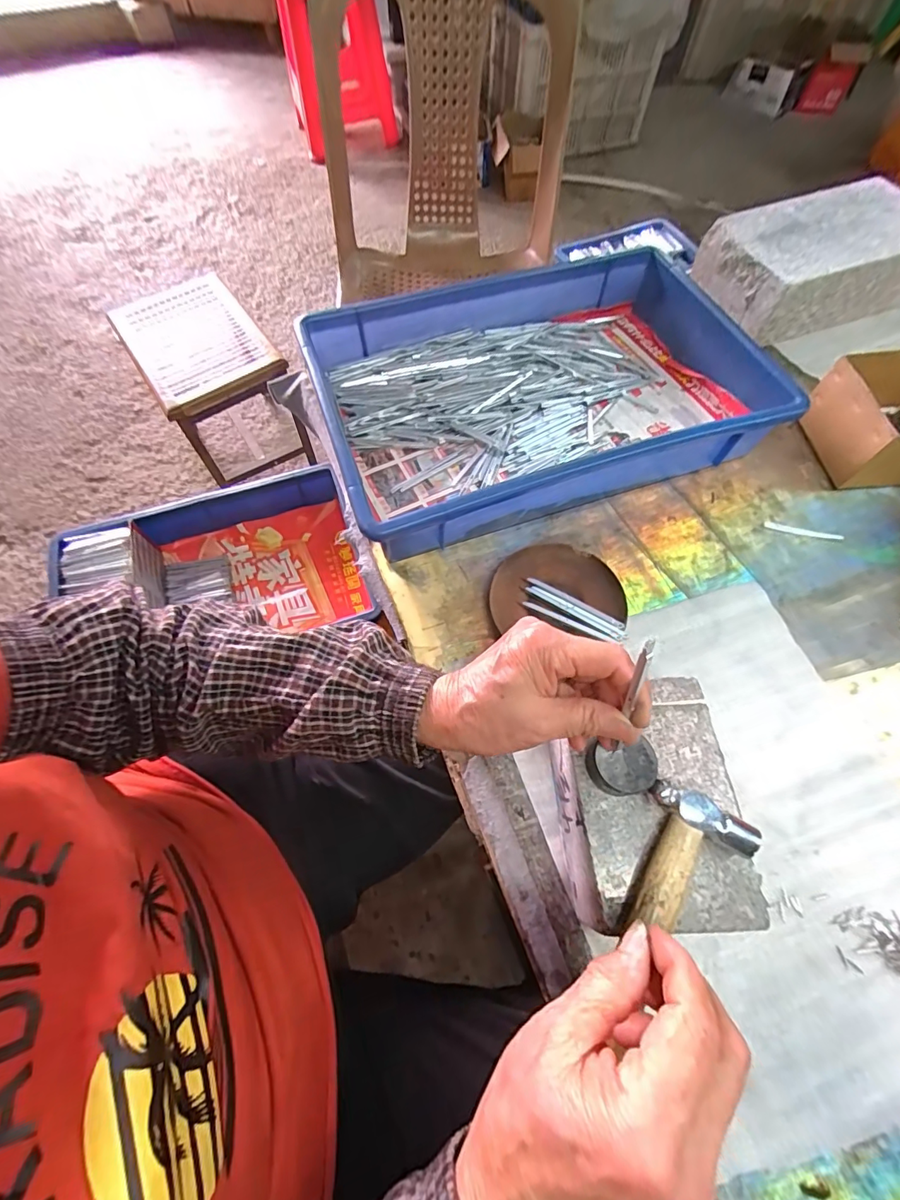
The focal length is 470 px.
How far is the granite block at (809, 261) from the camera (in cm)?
56.8
